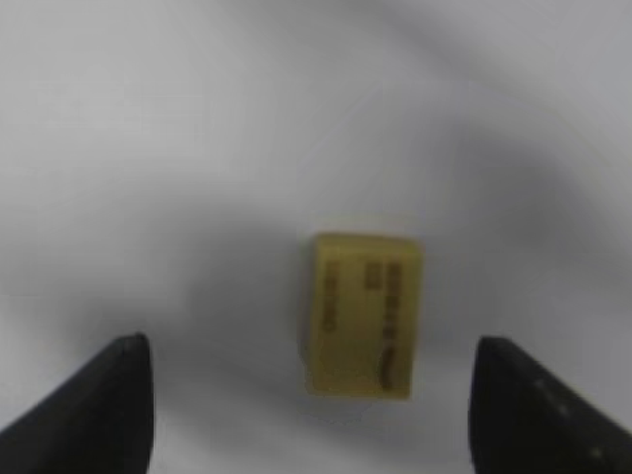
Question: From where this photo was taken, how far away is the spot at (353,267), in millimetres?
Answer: 134 millimetres

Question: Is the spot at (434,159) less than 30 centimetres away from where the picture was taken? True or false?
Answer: true

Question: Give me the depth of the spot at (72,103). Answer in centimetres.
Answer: 13.1 centimetres

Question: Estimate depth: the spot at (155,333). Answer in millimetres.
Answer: 145 millimetres

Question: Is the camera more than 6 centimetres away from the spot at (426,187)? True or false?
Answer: true

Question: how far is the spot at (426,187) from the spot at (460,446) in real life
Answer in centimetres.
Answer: 6.2 centimetres

